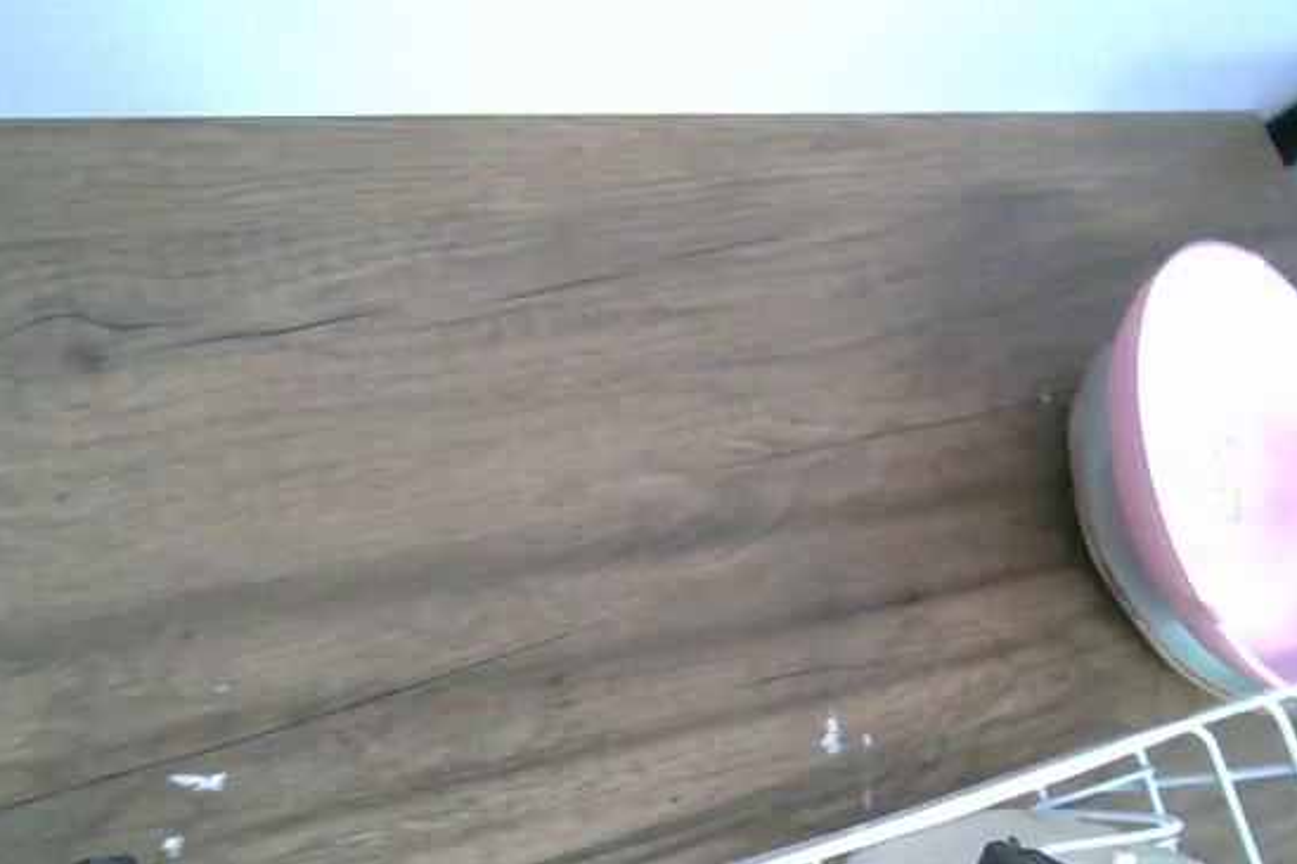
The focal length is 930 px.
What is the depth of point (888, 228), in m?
0.46
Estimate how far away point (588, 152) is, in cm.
40.3
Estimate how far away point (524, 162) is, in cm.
39.0
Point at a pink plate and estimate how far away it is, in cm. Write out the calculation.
Pixel: (1203, 375)
Endpoints: (1203, 242), (1203, 642)
Size in the image = 642 - 242 = 400 px
Real size: about 17.6 cm
Distance = focal length * real size / size in the image = 930 * 17.6 / 400 = 40.9 cm
